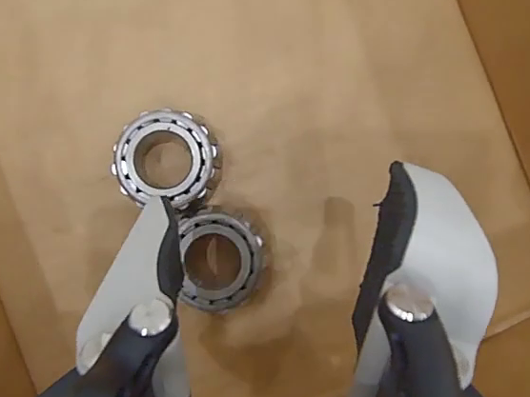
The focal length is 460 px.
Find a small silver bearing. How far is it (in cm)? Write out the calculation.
Position in the image: (152, 129)
Opposite edges: (113, 150), (220, 166)
Span in the image = sqrt((220 - 113)^2 + (166 - 150)^2) = 108 px
True span: about 3.7 cm
Depth = focal length * true span / span in the image = 460 * 3.7 / 108 = 15.8 cm
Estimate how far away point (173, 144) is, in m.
0.166
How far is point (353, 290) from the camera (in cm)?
16.6
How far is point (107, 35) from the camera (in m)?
0.166
